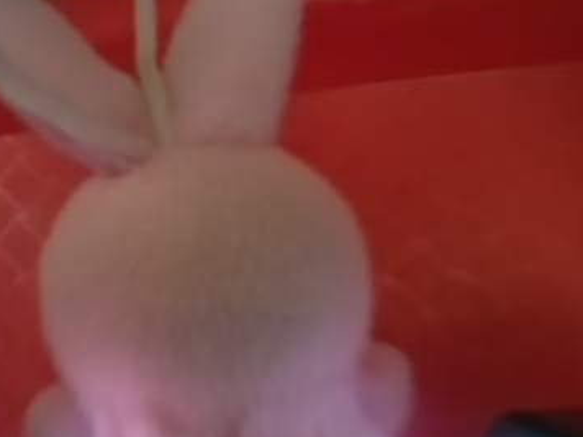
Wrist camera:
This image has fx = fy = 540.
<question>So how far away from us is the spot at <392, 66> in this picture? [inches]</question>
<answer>3.7</answer>
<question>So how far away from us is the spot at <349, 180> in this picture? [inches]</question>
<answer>3.7</answer>
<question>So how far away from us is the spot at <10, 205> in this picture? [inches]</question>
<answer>3.9</answer>
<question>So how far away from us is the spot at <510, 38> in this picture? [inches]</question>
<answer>3.6</answer>
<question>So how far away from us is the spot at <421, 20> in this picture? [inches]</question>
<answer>3.5</answer>
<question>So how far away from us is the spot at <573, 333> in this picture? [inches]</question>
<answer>3.4</answer>
